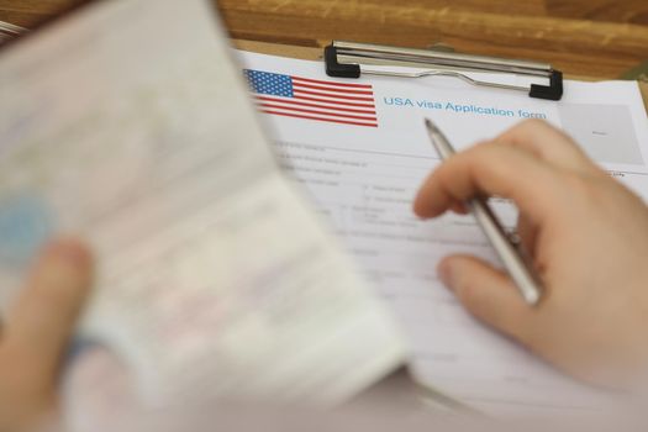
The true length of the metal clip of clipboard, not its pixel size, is 12.6cm.
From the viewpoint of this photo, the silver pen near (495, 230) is 43.5cm away.
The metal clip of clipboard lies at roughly 54.2cm from the camera.
